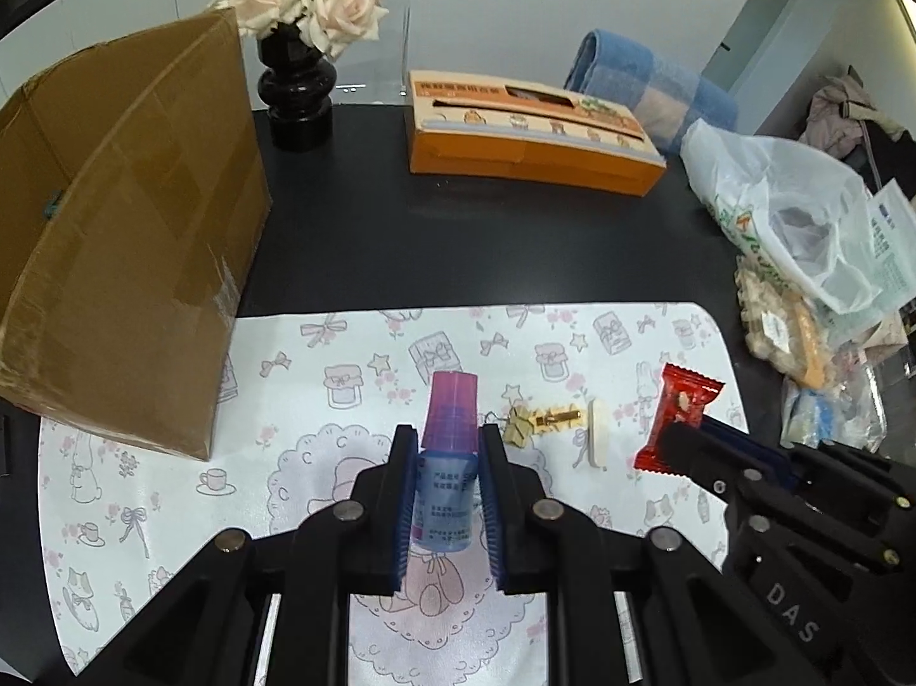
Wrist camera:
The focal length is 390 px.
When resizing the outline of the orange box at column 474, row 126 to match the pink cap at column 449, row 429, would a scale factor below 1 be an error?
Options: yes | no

no

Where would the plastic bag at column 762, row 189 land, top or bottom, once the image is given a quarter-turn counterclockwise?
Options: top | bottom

top

